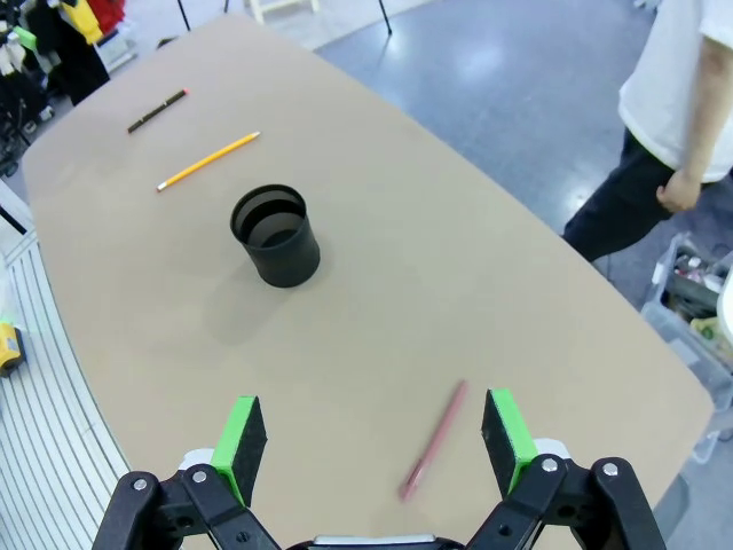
Q: I'm checking: the black pen near [158, 111] further than 45 cm from the camera? Reply YES or NO.
A: YES
Q: Calculate the distance from the red pen near [444, 423] to pixel [409, 304]. Use cm. Roughly is fine. Reply in plain English.
A: About 14 cm, straight-line.
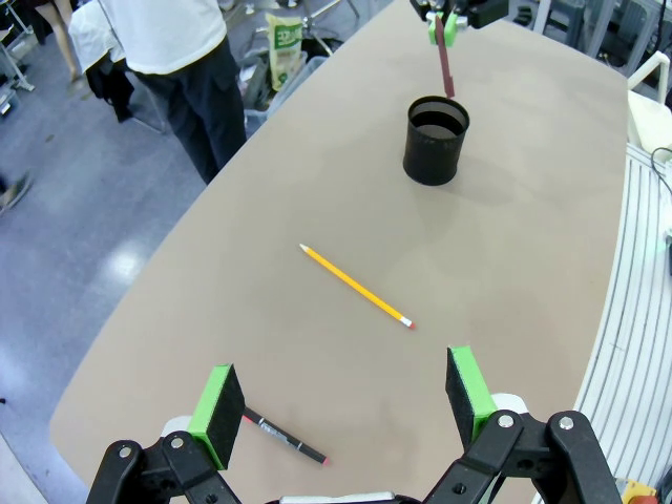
Q: I'm checking: pixel [267, 331] further than 100 cm from the camera? Reply YES or NO.
A: NO
Q: Calculate the distance from the black pen near [287, 439] to the holder near [436, 140]. Use cm. Roughly is fine. Reply in plain English.
A: About 40 cm, straight-line.
